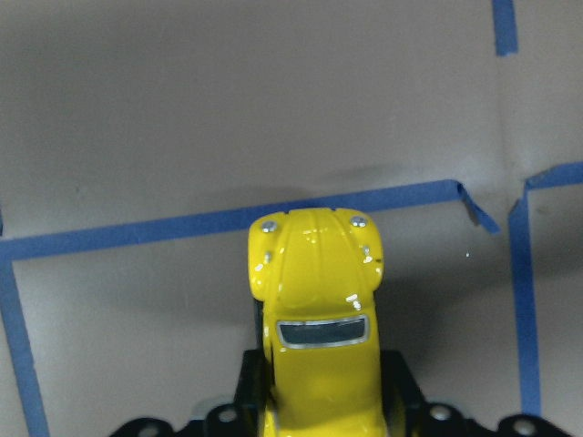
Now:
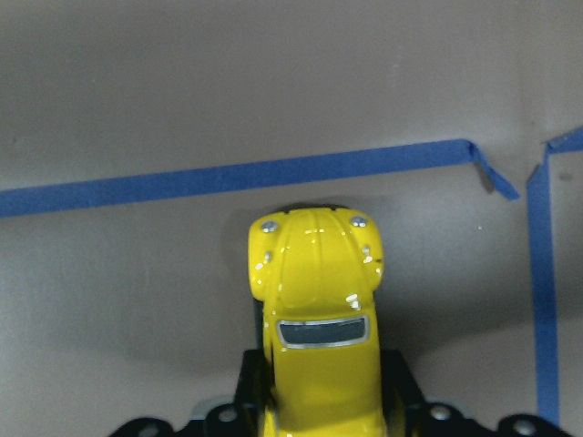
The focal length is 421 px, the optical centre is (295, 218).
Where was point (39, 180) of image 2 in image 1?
[98, 222]
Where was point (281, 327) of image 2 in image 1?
moved
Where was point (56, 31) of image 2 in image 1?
[109, 100]
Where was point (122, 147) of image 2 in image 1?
[164, 193]
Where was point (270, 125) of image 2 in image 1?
[286, 172]
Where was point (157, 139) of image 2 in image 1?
[192, 187]
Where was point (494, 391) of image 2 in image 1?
[482, 393]
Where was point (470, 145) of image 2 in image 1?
[458, 184]
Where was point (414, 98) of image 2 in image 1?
[408, 147]
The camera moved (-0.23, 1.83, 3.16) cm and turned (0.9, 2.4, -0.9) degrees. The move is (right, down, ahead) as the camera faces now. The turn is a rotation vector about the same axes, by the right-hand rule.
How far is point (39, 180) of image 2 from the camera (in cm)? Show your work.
Match in image 1: (98, 222)
Lens distortion: small
Corrected for the turn = (98, 222) rotated by (-0.9, -2.4, 0.9) degrees = (76, 225)
Parallax in y = 225 - 180 = 45 px
Pixels from centre = 225 - 218 = 7 px
Depth = (focal length * move down - pixels from centre * move ahead) / parallax = (421 * 1.83 - 7 * 3.16) / 45 = (770.43 - 22.12) / 45 = 748.31 / 45 = 16.6 cm
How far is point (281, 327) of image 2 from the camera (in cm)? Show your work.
Match in image 1: it moved, so can't triangulate
Estimated depth ≈ 13.6 cm
